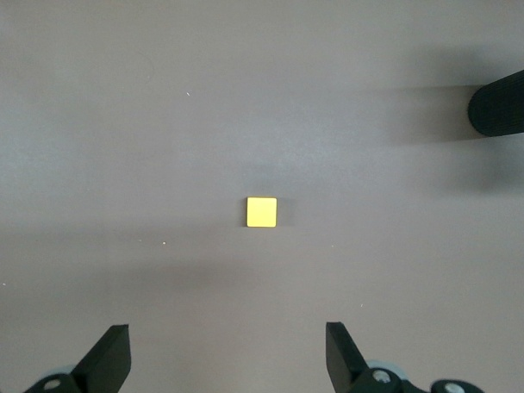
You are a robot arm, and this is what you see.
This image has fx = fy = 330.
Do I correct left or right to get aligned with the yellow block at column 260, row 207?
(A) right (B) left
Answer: (A)
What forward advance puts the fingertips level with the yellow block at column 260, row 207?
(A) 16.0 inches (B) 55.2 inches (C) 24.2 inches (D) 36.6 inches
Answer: (A)
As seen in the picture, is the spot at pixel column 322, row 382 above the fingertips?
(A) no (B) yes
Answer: (A)
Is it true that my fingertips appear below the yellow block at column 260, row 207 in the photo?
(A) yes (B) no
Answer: (A)
